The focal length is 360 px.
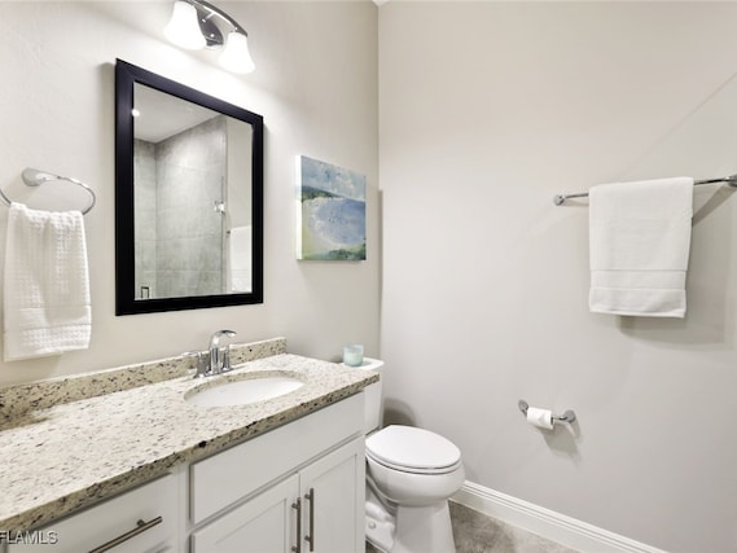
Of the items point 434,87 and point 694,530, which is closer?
point 694,530

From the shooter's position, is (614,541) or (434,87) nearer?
(614,541)

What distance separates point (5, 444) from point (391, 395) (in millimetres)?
1708

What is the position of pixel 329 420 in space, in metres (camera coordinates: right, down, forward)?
(-0.12, 0.44, 1.11)

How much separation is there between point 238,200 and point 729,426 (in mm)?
2032

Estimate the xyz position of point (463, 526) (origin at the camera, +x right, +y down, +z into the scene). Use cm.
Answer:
(46, 121, 173)

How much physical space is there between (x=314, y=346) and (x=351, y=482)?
2.36 ft

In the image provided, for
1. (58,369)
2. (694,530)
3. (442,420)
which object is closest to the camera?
(58,369)

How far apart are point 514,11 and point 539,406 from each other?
1877 millimetres

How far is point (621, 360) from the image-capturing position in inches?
57.6

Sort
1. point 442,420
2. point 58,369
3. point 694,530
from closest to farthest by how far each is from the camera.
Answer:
point 58,369 < point 694,530 < point 442,420

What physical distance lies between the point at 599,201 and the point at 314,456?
142 cm

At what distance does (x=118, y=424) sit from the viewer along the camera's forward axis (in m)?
0.88

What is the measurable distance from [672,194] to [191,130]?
1779 millimetres

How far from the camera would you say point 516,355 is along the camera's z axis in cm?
172

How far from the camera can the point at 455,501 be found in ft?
6.24

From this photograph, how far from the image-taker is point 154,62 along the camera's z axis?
4.03 feet

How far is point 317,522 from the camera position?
3.51ft

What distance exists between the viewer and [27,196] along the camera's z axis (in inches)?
39.1

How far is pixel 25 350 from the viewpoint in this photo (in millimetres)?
936

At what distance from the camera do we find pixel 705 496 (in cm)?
130

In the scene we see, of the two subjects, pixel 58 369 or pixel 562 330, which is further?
pixel 562 330

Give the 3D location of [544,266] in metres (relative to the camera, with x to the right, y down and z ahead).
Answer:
(0.82, -0.05, 1.64)
